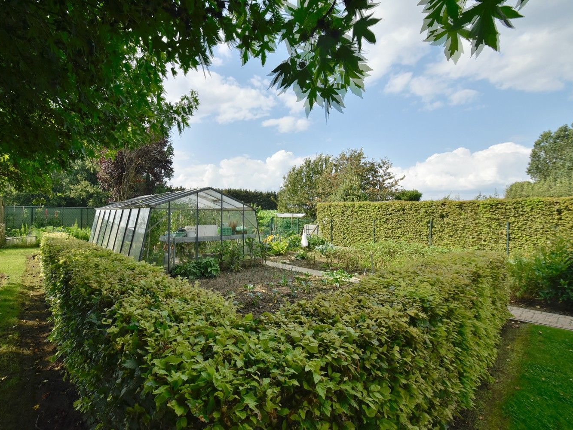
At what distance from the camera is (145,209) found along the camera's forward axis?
9506 mm

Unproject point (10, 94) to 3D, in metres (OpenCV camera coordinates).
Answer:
(-2.77, -1.21, 2.86)

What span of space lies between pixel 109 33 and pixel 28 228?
78.8 feet

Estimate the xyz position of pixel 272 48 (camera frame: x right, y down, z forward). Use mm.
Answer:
(-116, -1356, 2350)

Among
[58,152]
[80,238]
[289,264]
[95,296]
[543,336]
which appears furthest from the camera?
[80,238]

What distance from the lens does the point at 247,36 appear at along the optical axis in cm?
208

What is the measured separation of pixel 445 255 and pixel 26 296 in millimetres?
10136

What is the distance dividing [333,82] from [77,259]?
4.95 meters

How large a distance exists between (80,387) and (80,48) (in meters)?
3.20

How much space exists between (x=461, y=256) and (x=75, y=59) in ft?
20.7

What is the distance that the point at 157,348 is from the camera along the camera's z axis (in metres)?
1.71

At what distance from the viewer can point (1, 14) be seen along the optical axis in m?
2.31

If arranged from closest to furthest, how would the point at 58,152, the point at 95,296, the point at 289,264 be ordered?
the point at 95,296, the point at 58,152, the point at 289,264

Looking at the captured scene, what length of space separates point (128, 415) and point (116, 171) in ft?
69.5

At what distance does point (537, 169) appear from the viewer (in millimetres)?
38267

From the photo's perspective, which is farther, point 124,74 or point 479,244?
point 479,244

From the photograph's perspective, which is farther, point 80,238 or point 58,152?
point 80,238

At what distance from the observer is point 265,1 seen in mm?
2019

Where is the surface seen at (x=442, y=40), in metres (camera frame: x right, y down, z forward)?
(0.98, -1.08, 1.80)

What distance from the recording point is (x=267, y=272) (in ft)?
31.2

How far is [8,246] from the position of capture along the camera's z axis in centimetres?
1608

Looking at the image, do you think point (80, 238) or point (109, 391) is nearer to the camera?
point (109, 391)

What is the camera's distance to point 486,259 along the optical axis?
5.18 metres
